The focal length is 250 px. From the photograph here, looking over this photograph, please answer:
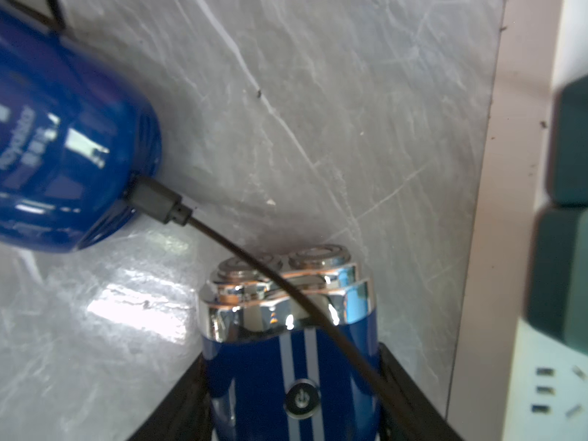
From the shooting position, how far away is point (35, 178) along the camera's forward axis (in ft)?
0.204

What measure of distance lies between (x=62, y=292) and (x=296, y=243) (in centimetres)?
8.7

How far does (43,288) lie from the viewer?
9.0 cm

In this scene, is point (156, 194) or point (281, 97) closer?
point (156, 194)

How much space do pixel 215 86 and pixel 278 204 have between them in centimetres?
4.8

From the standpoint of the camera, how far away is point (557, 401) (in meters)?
0.093

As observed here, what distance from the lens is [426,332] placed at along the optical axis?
0.369 ft

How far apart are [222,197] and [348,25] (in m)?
0.083

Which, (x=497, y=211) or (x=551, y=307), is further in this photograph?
(x=497, y=211)

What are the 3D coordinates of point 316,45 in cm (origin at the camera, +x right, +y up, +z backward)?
(0.9, 6.6, -9.9)

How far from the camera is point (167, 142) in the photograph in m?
0.093

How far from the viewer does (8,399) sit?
90 millimetres

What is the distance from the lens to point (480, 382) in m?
0.102

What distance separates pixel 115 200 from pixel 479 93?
149 mm

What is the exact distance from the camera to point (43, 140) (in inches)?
2.39

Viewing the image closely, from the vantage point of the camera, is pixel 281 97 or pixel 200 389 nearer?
pixel 200 389

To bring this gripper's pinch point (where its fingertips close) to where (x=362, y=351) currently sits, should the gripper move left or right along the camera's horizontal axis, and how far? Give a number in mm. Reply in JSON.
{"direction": "right", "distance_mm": 17}

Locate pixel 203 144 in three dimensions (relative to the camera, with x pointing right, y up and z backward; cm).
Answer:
(-3.5, 2.7, -9.5)

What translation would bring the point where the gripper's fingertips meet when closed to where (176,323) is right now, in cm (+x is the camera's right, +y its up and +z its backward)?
(-4.7, 1.2, -0.1)

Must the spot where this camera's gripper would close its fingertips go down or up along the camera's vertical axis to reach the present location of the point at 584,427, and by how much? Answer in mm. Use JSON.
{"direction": "down", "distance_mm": 25}

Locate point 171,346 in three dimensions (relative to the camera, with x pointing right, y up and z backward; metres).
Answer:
(-0.048, -0.045, -0.097)

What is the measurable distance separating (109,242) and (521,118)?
0.167m

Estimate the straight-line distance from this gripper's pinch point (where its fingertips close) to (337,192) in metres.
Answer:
0.063

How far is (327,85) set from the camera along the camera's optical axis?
0.100 metres

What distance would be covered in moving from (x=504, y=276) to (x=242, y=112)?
0.393 ft
